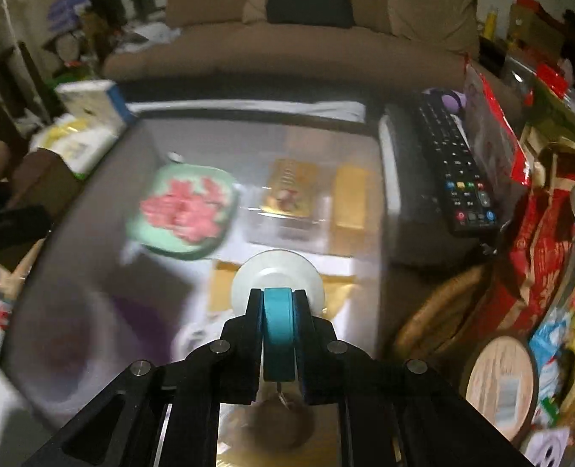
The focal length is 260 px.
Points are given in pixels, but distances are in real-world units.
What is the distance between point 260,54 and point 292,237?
2.600 ft

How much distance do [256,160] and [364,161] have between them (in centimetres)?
12.8

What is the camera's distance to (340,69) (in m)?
0.748

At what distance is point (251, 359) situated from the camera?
0.242ft

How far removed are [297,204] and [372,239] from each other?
0.262 feet

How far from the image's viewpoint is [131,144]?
25.7 centimetres

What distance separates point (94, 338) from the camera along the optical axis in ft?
0.733

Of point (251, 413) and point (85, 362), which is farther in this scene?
point (85, 362)

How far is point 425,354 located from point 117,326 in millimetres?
322

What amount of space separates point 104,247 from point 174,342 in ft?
0.433

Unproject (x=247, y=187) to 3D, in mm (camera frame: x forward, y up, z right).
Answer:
(338, 60, -52)

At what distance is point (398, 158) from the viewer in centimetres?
23.0

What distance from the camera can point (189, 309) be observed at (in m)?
0.255

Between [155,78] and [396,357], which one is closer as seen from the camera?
[396,357]

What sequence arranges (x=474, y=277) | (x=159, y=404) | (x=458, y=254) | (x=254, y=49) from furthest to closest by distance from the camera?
(x=254, y=49) → (x=458, y=254) → (x=474, y=277) → (x=159, y=404)

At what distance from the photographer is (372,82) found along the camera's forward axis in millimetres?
765

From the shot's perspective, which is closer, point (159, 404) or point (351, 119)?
point (159, 404)

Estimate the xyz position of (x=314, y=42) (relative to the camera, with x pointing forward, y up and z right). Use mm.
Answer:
(763, 688, 106)

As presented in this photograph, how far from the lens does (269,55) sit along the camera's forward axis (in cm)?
75.4

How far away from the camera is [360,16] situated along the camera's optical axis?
921mm

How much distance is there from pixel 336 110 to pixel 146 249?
36.0 centimetres

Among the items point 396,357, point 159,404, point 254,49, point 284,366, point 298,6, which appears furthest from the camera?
point 298,6

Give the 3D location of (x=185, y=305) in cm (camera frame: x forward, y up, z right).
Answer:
(25.7, -7.7, -10.8)
